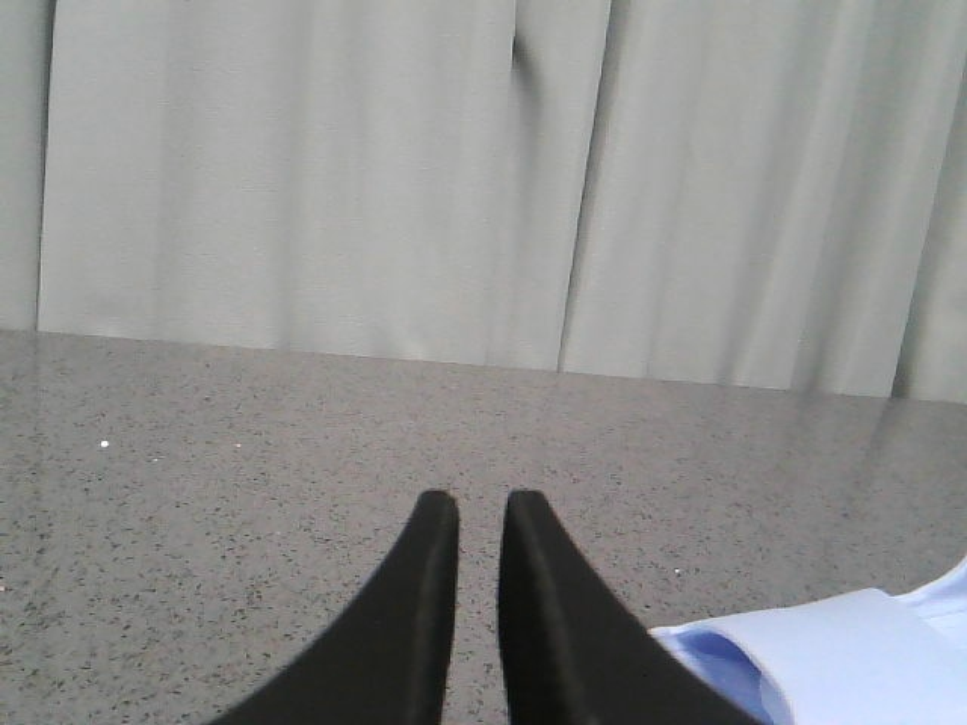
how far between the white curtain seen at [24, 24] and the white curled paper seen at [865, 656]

0.614 metres

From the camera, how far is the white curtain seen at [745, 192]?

0.731 metres

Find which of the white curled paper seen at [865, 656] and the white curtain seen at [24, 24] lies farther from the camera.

The white curtain

